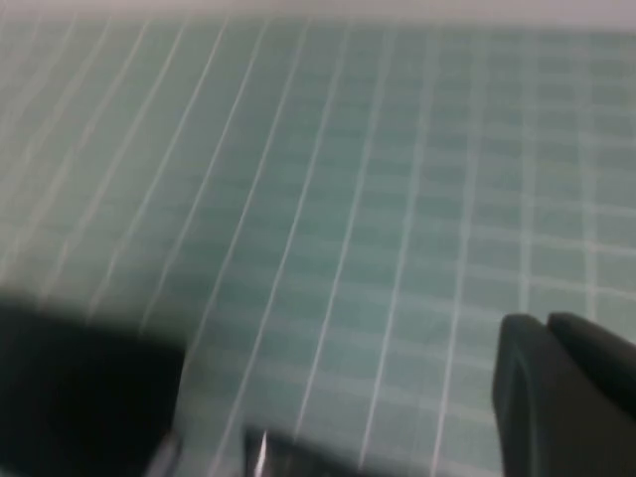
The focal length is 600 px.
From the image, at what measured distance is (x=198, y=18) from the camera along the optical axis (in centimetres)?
73.6

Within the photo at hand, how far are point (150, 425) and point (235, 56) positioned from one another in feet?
1.45

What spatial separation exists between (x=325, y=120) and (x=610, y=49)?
0.30 meters

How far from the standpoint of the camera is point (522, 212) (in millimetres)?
524

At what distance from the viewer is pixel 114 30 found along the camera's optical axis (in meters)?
0.74

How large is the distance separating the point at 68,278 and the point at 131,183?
0.12 meters

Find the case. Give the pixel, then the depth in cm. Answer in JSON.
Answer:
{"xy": [79, 397], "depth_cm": 42.5}

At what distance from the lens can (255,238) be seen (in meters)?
0.54

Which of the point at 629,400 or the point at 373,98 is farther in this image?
the point at 373,98

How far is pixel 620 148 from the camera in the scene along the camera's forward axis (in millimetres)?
552

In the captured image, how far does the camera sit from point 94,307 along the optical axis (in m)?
0.51

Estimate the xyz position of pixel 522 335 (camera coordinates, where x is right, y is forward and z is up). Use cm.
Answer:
(3.6, 10.6, -1.5)

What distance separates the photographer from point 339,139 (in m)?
0.60

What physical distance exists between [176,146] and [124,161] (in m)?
0.05

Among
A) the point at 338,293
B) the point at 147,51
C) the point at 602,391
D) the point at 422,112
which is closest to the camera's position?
the point at 602,391

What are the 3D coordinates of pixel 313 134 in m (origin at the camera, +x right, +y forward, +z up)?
(-0.002, 0.606, 0.117)

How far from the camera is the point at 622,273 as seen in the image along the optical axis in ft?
1.58

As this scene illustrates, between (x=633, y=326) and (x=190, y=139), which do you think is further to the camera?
(x=190, y=139)
